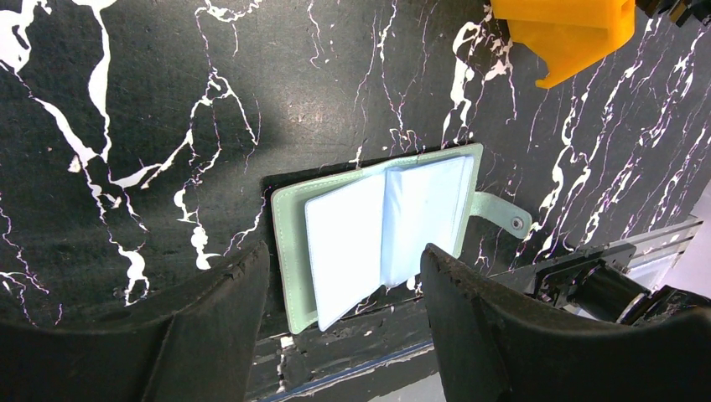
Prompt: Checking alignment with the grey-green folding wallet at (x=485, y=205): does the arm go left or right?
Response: Right

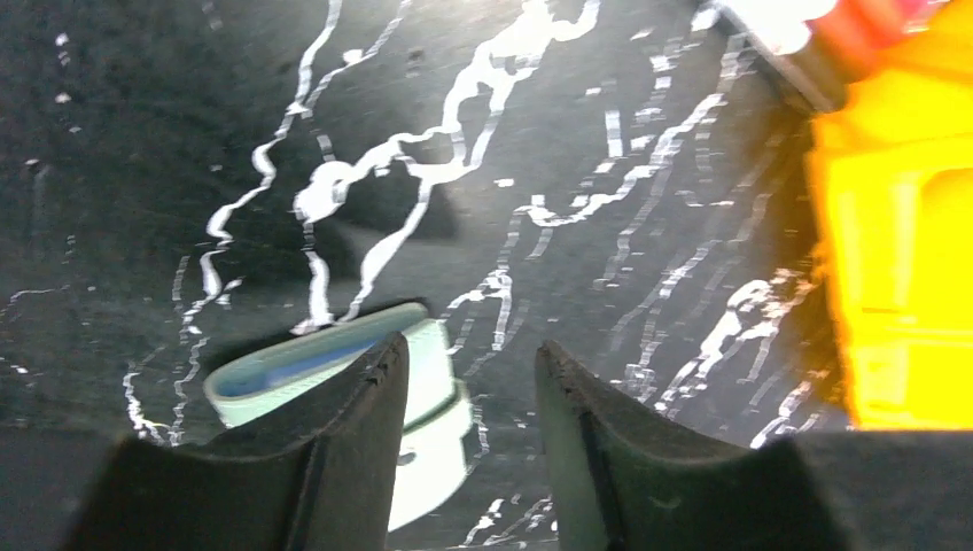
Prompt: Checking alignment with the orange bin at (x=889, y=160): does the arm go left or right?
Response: Right

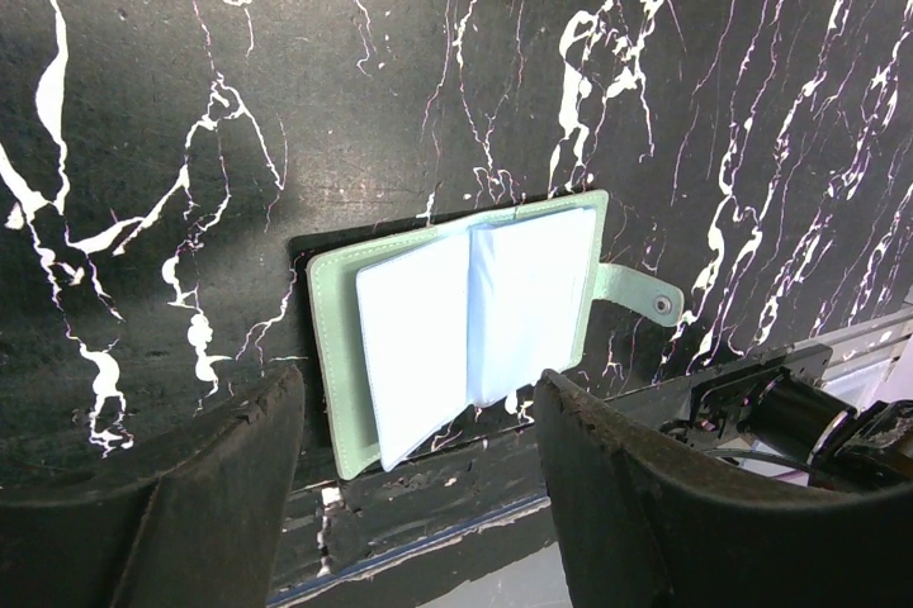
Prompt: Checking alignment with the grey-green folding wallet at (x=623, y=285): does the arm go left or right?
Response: Right

